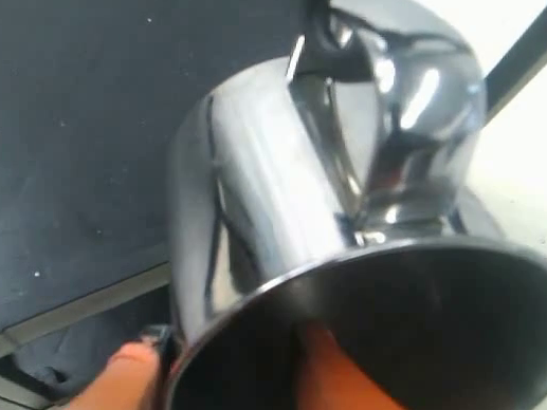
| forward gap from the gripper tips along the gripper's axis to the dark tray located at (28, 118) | 10.1 cm |
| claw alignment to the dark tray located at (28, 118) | 7.8 cm to the left, then 4.0 cm up |
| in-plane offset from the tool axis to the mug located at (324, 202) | 1.4 cm to the right, then 4.6 cm up |
